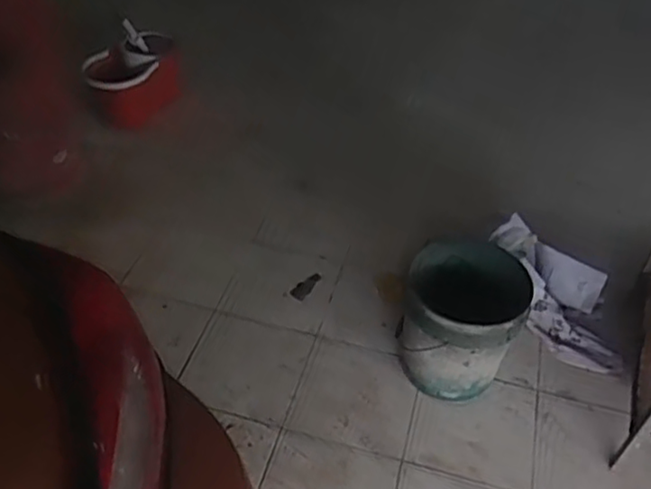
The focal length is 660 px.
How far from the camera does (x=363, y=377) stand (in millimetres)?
1890

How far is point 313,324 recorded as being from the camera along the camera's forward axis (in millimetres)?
2041

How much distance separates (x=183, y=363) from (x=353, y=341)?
0.508 m

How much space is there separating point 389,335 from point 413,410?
0.295 m

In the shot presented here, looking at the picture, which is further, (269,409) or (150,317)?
(150,317)

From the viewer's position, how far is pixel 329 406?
1813 mm

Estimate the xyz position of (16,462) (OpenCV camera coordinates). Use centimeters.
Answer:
(-23.8, 16.8, 51.1)

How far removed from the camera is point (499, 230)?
7.083 ft

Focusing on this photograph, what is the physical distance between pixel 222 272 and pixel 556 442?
1.129 m

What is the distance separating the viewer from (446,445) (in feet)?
5.631

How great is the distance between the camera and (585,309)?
84.74 inches

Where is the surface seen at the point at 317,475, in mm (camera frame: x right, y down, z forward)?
(-19, 566, 1632)

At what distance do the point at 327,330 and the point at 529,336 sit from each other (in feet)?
2.046

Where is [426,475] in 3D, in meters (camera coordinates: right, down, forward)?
(0.250, 0.570, 1.638)

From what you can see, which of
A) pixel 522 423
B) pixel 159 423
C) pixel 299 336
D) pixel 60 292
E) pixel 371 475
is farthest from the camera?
pixel 299 336

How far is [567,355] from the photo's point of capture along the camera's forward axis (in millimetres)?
2032

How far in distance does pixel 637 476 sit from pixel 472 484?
0.476m

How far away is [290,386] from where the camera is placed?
1.856 meters

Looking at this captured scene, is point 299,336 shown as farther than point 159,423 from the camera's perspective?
Yes

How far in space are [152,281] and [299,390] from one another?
0.666 meters

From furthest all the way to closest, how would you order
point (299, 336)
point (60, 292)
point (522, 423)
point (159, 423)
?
point (299, 336) → point (522, 423) → point (159, 423) → point (60, 292)

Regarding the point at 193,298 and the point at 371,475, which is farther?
the point at 193,298

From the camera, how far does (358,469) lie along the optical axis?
165.3 centimetres
